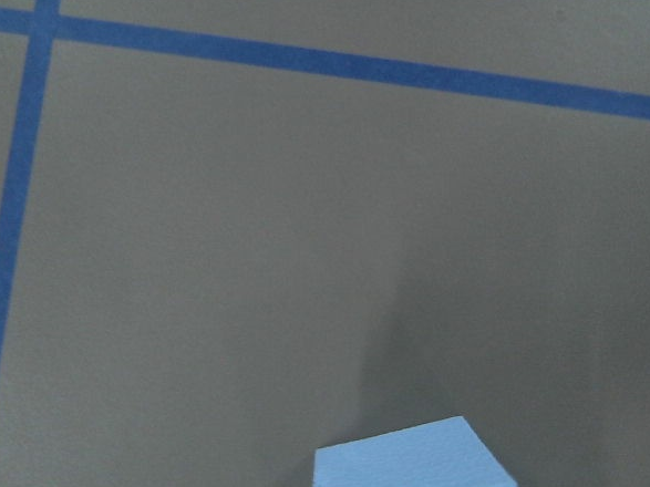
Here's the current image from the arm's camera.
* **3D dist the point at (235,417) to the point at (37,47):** 169 mm
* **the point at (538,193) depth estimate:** 206 mm
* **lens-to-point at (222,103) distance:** 207 mm
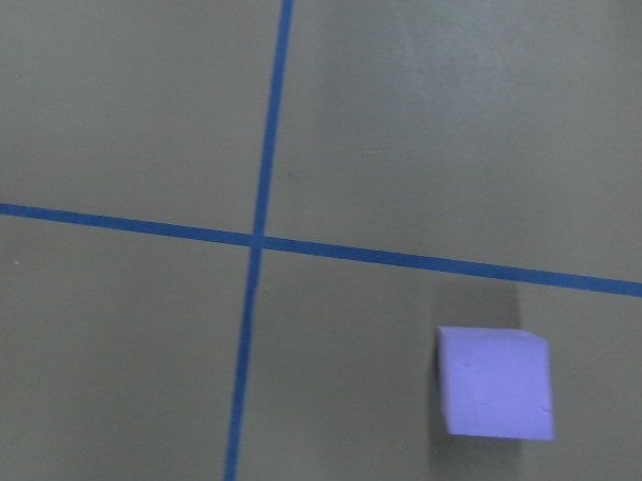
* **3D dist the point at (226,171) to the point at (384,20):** 178 mm
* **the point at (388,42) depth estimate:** 392 mm
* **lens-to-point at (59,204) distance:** 420 mm
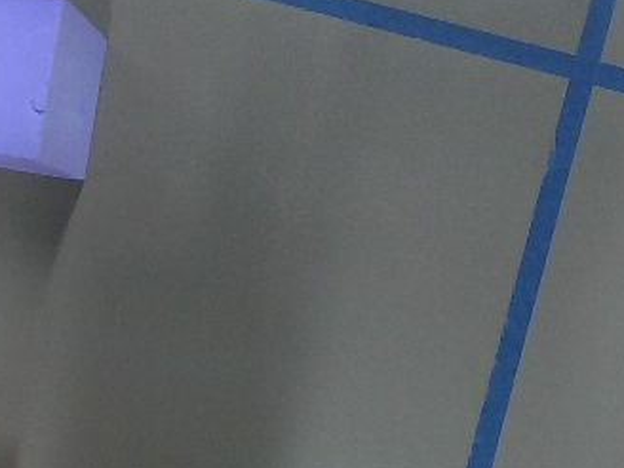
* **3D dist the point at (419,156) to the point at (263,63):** 76 mm
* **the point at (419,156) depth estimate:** 365 mm
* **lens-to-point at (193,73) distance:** 368 mm
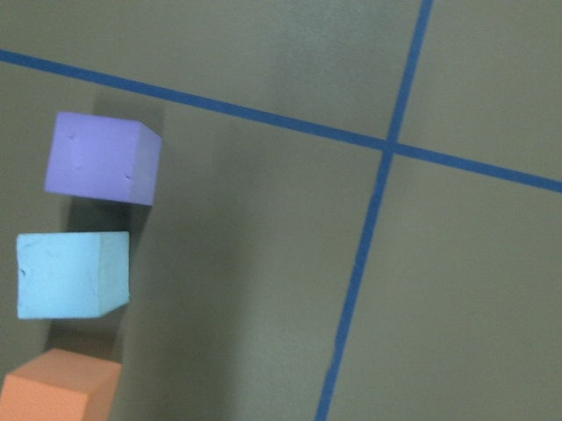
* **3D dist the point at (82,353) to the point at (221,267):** 142 mm
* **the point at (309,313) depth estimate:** 359 mm
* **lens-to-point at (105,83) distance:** 352 mm
